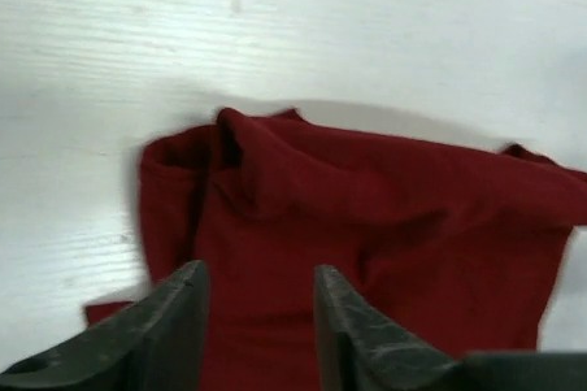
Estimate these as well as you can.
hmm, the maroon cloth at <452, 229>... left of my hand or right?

That's right.

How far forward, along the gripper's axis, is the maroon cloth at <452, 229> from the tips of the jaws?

2.7 inches from the fingertips.

